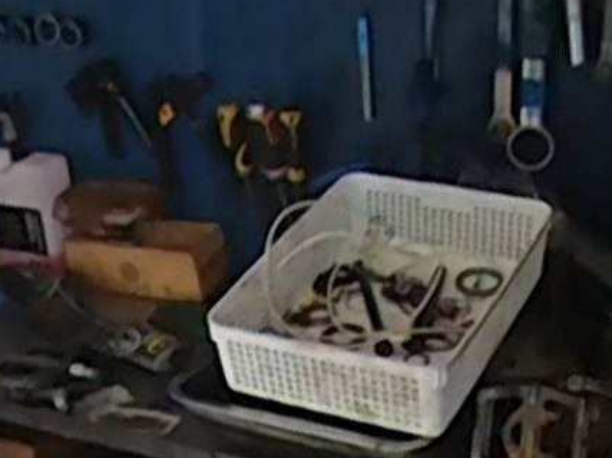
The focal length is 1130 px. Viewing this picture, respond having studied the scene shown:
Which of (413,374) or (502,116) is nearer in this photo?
(413,374)

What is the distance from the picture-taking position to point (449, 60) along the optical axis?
1.388 metres

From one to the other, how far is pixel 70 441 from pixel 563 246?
2.020 feet

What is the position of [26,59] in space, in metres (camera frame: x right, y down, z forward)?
(-0.401, -0.244, 1.615)

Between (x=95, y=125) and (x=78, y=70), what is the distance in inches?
3.22

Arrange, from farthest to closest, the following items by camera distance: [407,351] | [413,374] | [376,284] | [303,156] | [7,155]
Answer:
[7,155] > [303,156] > [376,284] > [407,351] > [413,374]

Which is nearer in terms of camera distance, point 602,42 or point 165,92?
point 602,42

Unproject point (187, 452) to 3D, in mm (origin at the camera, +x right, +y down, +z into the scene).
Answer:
(-124, 234, 1166)

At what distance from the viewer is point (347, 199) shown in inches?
52.87

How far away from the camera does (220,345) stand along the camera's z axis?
1.096 m

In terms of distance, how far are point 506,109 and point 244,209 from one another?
397mm

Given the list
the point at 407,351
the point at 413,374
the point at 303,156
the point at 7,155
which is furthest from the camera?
the point at 7,155

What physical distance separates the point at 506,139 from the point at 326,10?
282 mm

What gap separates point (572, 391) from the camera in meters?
1.068

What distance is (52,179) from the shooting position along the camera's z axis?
5.334 feet

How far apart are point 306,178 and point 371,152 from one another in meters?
0.096

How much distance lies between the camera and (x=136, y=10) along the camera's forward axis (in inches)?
59.90

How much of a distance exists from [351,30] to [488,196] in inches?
12.00

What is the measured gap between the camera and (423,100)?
1.398 meters

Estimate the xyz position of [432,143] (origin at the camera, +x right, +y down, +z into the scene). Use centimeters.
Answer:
(15.2, -10.3, 137.5)

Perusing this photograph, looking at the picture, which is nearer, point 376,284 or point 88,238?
point 376,284

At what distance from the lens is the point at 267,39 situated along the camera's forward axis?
148.4 centimetres

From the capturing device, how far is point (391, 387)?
1013 mm
